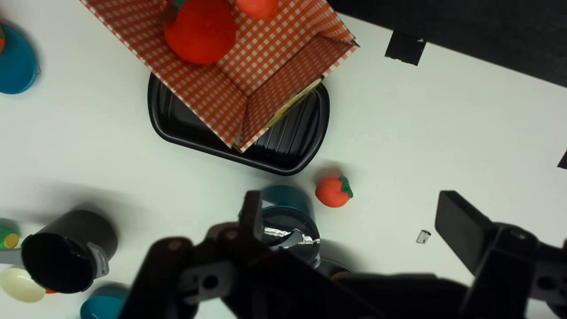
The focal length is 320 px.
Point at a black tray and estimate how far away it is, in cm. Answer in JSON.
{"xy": [282, 152], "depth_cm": 51.6}
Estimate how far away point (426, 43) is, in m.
0.453
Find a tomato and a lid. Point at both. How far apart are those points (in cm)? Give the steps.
Tomato: at (333, 192), depth ~ 49.4 cm
Lid: at (18, 67), depth ~ 46.8 cm
Offset in the image plane ~ 49.2 cm
Depth offset = 49.4 - 46.8 = 2.6 cm
Total distance = sqrt(offset in the image plane**2 + depth offset**2) = sqrt(49.2**2 + 2.6**2) = 49.3 cm
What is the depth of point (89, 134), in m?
0.515
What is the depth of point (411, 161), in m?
0.519
